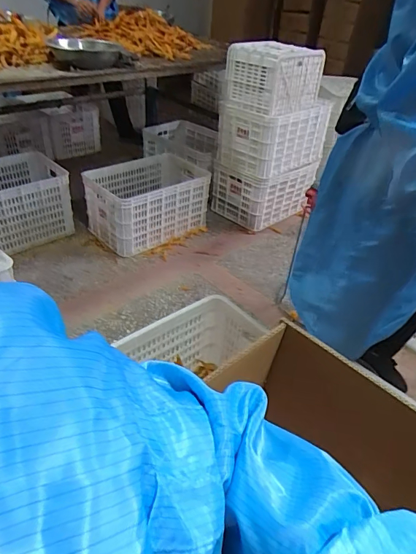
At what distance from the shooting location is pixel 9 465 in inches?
6.44

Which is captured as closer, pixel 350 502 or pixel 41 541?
pixel 41 541

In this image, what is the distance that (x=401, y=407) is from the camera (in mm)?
518

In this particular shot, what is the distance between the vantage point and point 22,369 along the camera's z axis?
0.598 ft

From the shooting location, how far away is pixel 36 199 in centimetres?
167.9

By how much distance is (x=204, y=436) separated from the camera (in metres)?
0.298

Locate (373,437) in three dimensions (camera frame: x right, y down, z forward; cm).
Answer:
(21.4, 20.7, 52.7)

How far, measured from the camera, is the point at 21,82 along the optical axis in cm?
131.0

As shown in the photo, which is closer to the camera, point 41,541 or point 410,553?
point 41,541

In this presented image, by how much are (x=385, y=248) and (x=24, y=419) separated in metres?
0.744

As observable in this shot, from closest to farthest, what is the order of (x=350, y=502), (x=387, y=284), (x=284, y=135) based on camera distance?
(x=350, y=502) → (x=387, y=284) → (x=284, y=135)

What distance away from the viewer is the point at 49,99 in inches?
96.63

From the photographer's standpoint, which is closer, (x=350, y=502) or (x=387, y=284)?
(x=350, y=502)

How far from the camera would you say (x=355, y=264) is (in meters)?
0.848

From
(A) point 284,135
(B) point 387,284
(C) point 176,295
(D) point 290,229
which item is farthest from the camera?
(D) point 290,229

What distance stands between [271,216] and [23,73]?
121.0 cm

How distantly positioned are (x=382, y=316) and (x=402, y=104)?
516 millimetres

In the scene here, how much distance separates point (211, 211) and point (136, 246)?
0.515m

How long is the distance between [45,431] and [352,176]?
819mm

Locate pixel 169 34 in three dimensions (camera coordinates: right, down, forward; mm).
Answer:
(-180, -1137, 1912)

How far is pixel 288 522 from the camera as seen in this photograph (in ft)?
0.912

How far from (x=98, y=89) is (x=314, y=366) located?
249.3cm

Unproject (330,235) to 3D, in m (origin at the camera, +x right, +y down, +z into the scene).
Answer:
(0.278, -0.093, 0.922)
